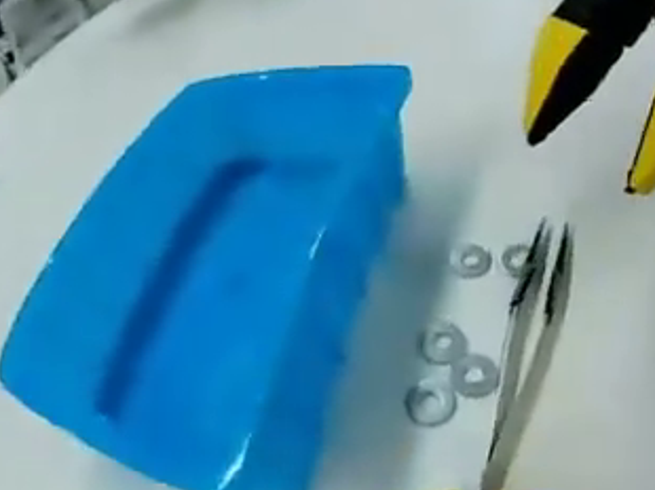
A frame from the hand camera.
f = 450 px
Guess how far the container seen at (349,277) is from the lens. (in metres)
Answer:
0.149 metres
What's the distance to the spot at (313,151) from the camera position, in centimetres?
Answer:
21.8 centimetres
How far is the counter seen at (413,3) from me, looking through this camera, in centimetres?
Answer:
37.0 centimetres
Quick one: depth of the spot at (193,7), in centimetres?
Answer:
56.3 centimetres
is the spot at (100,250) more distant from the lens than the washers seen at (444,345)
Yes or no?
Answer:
Yes
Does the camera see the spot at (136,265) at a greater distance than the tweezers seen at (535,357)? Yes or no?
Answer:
Yes
